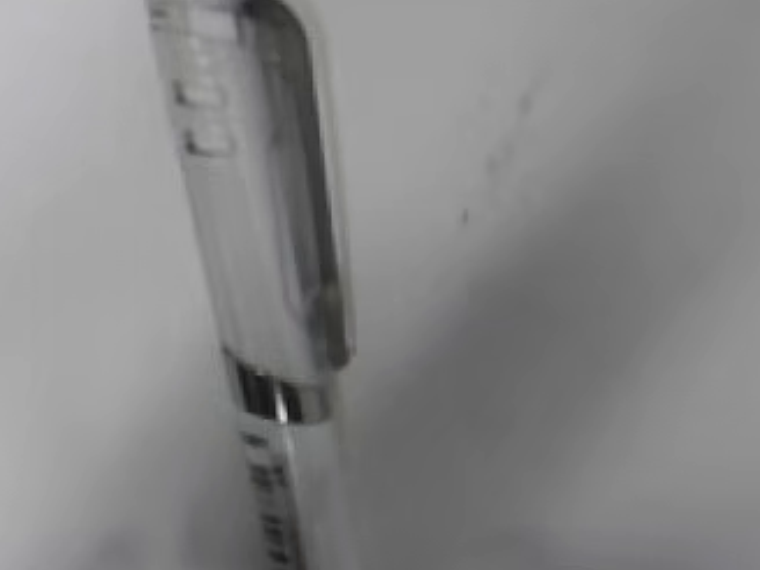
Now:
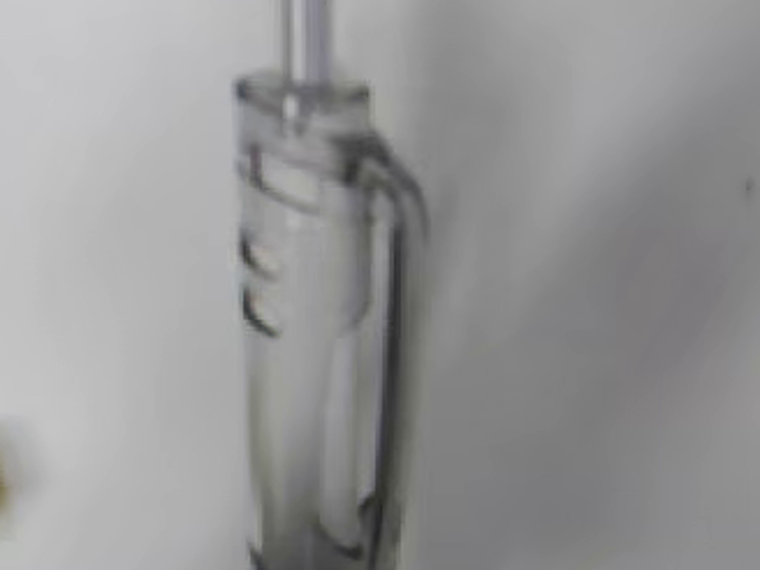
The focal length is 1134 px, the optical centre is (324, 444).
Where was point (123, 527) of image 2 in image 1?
out of view
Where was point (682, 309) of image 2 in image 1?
[413, 343]
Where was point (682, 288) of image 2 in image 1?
[411, 321]
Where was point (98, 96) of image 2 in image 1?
out of view
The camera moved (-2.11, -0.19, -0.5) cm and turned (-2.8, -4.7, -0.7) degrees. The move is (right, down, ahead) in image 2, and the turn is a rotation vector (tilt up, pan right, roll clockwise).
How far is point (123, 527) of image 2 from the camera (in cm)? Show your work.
Same point in image 1: out of view, so can't triangulate
Depth by eye ≈ 15.7 cm
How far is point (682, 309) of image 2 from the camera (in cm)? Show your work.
Same point in image 1: (413, 343)
Lens distortion: small
Corrected for the turn = (413, 343) rotated by (2.8, 4.7, 0.7) degrees = (510, 287)
Shift in x = 510 - 682 = -172 px
Pixels from centre = 510 - 324 = 186 px
Depth = (focal length * move right - pixels from centre * move ahead) / shift = (1134 * (-2.11) - 186 * (-0.5)) / (-172) = (-2392.74 - (-93)) / (-172) = -2299.74 / (-172) = 13.4 cm
